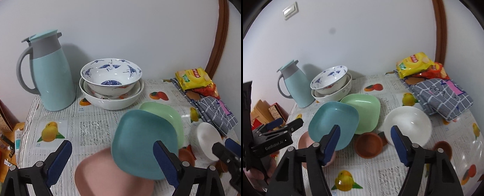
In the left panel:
When you look at this picture and think about how far things are from the camera, which would you say is nearer, the blue-patterned bowl at pixel (111,74) or the pale blue thermos jug at pixel (49,77)?
A) the blue-patterned bowl
B) the pale blue thermos jug

B

When you look at this picture and think about how far things are from the camera, which would you say is nearer, the wide white bowl at pixel (112,102) or the surface at (120,117)?
A) the wide white bowl at pixel (112,102)
B) the surface at (120,117)

A

When you look at this picture and think about how far things are from the camera, which would you say is nearer, the surface at (181,105) or the surface at (37,116)?
A) the surface at (37,116)
B) the surface at (181,105)

A

When you look at this picture and think about how far things are from the camera, which would you say is nearer, the surface at (75,133) or the surface at (104,37)?
A) the surface at (104,37)
B) the surface at (75,133)

B

When you look at this picture and think about how far things are from the camera, which would you say is nearer, the surface at (170,84) or the surface at (53,192)?
A) the surface at (53,192)
B) the surface at (170,84)

A

What's the length of the vector from the blue-patterned bowl at pixel (111,74) to the wide white bowl at pixel (112,102)?
A) 0.334 m
B) 0.163 m

B

What is the distance between the pale blue thermos jug at pixel (49,77) and the surface at (53,192), measured point to point?
A) 0.168 m
B) 0.280 m

B

